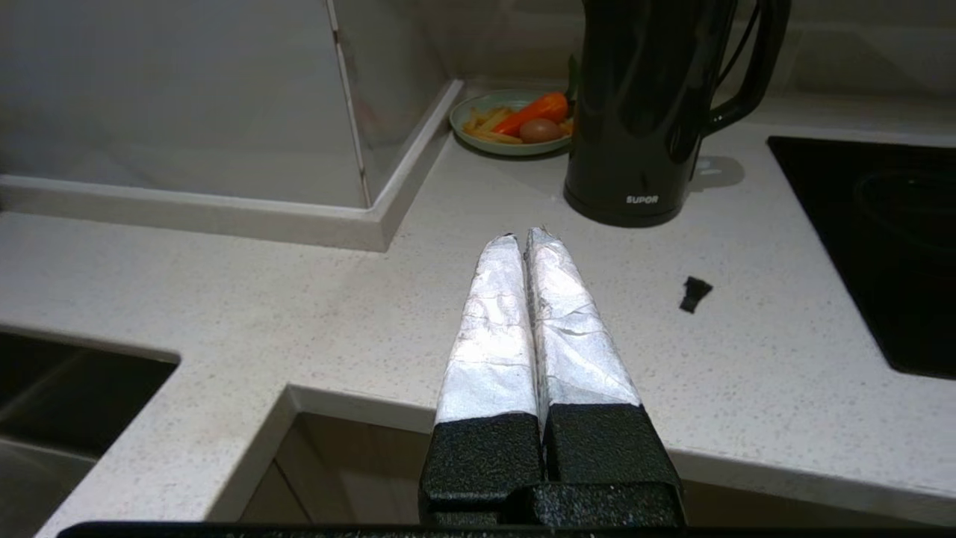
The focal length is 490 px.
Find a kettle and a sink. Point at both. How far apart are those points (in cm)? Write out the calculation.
Kettle: at (642, 112), depth ≈ 46.2 cm
Sink: at (59, 388), depth ≈ 47.7 cm
Difference in the image plane ≈ 63.2 cm
Depth difference = 47.7 − 46.2 = 1.5 cm
Straight-line distance = √(difference in the image plane² + depth difference²) = √(63.2² + 1.5²) = 63.2 cm
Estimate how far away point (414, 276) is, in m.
0.483
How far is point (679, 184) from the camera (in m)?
0.521
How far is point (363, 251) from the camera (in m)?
0.514
